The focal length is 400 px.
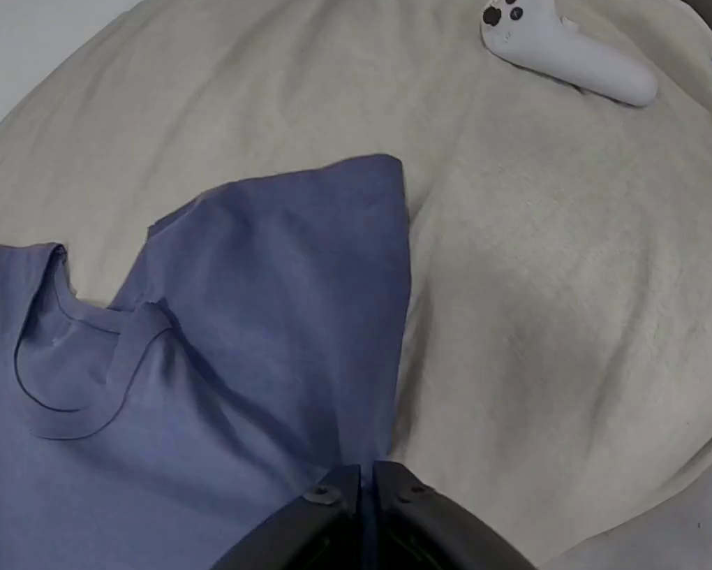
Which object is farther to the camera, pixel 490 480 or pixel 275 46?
pixel 275 46

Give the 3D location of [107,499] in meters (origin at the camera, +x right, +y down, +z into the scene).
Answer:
(-0.135, 0.113, 0.166)

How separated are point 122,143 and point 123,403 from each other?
0.254 meters

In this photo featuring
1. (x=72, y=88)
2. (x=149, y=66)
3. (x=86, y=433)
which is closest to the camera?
(x=86, y=433)

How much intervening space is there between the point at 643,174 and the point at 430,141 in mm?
117

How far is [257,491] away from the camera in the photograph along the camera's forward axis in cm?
14.8

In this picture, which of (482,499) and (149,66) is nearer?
(482,499)

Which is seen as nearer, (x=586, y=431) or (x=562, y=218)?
(x=586, y=431)

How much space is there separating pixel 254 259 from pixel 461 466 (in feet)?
0.430

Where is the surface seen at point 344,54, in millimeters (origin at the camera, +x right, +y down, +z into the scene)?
(-10, -176, 272)

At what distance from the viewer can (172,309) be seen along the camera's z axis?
7.62 inches

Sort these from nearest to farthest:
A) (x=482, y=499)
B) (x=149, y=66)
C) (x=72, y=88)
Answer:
(x=482, y=499) → (x=149, y=66) → (x=72, y=88)

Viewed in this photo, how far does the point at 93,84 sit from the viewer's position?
1.498 feet

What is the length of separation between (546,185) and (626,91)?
95 mm

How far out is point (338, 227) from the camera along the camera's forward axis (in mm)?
187

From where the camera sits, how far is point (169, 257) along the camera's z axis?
206 mm

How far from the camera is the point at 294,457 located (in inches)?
5.94

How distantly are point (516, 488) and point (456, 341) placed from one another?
0.062 m

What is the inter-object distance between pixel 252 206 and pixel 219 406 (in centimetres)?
10.4

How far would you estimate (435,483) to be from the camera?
0.435 ft

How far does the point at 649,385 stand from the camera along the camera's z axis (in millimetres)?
126

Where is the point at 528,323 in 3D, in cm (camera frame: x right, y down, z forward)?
(6.9, 1.5, 14.9)

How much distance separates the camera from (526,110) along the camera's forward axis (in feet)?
0.659
